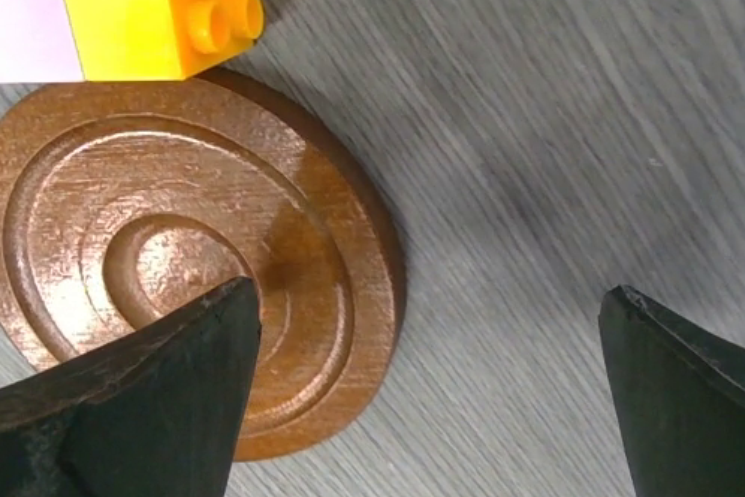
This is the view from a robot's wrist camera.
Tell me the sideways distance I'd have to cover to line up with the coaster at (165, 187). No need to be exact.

left by 6 cm

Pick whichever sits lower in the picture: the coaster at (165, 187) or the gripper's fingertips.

the gripper's fingertips

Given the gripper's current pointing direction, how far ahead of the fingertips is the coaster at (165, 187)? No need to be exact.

about 2 cm

